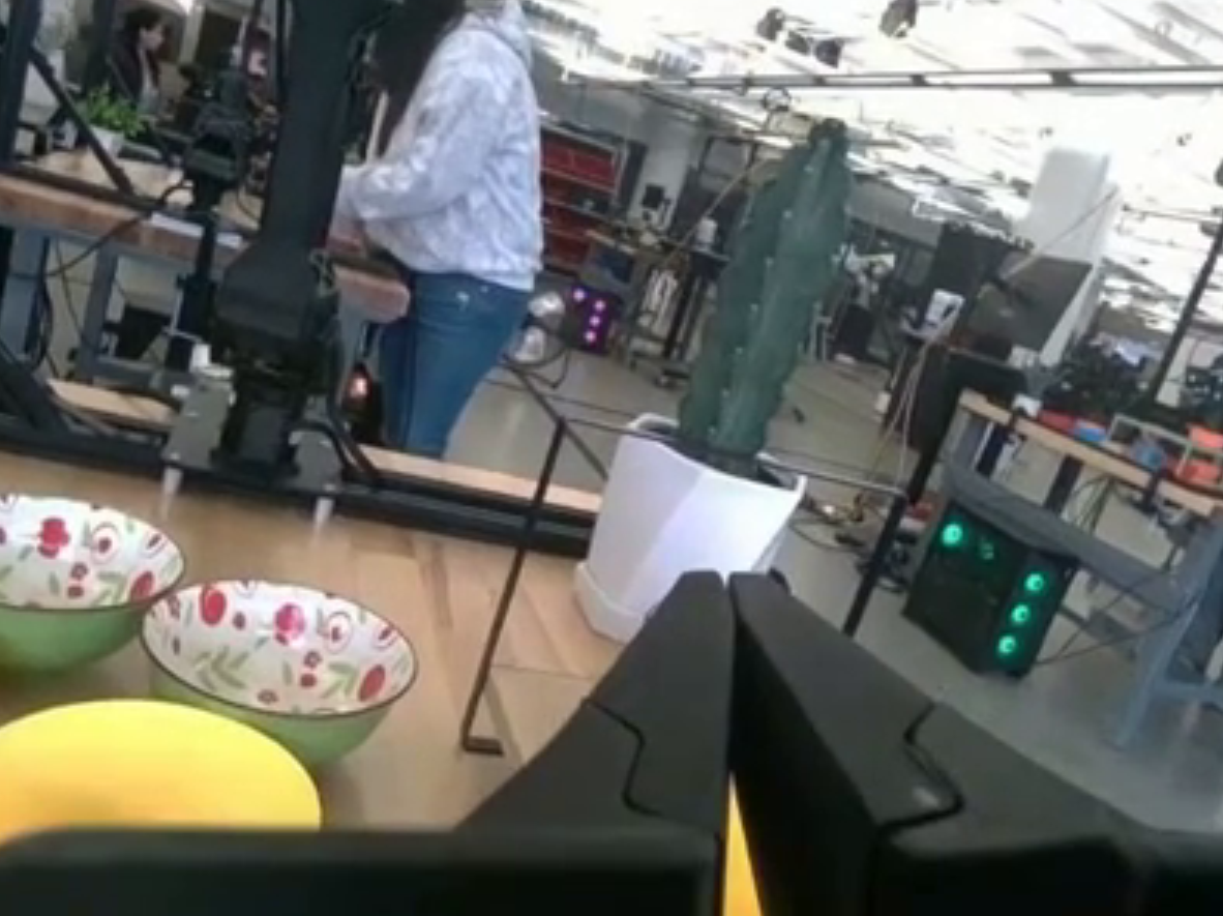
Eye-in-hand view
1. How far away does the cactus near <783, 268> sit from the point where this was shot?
Estimated at 61.8 centimetres.
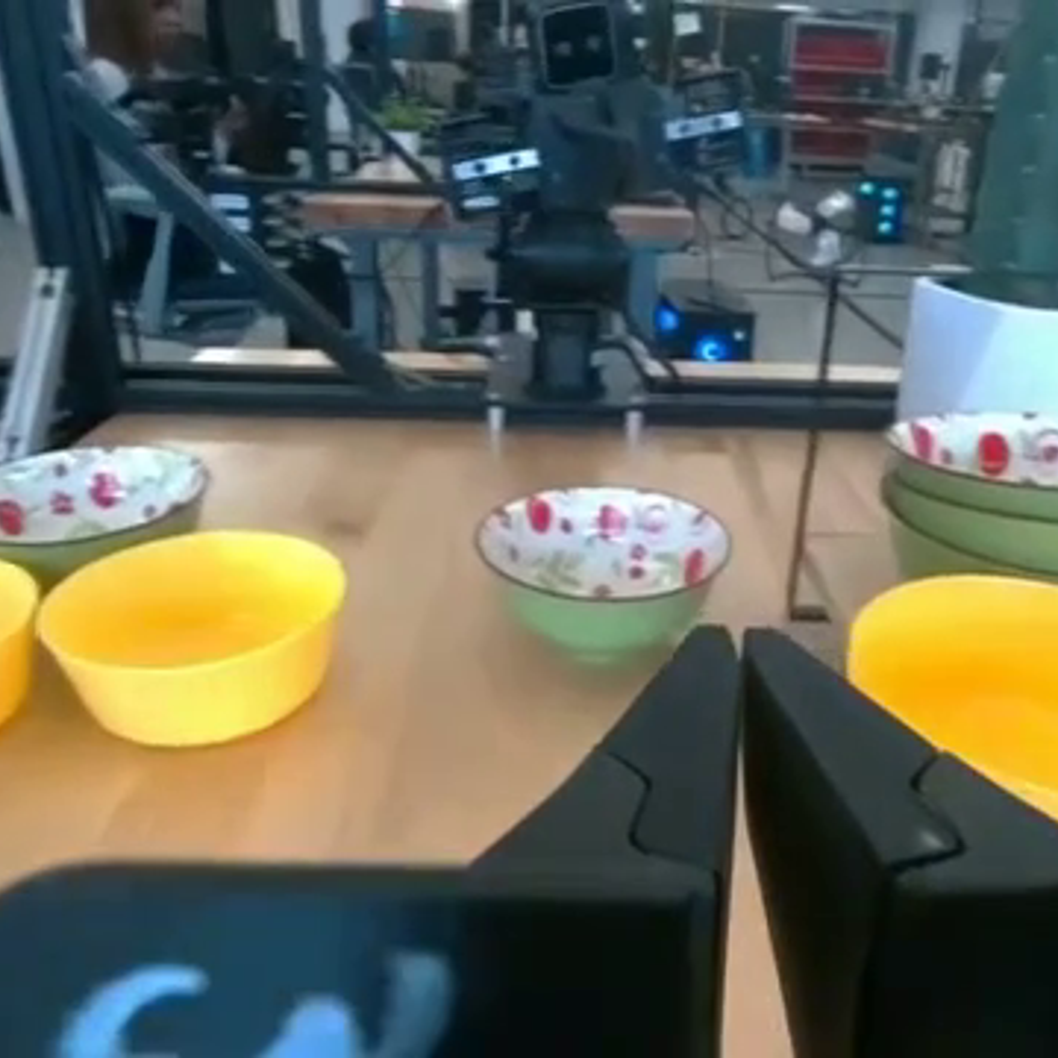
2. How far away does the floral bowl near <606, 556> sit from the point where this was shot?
Estimated at 49.8 centimetres.
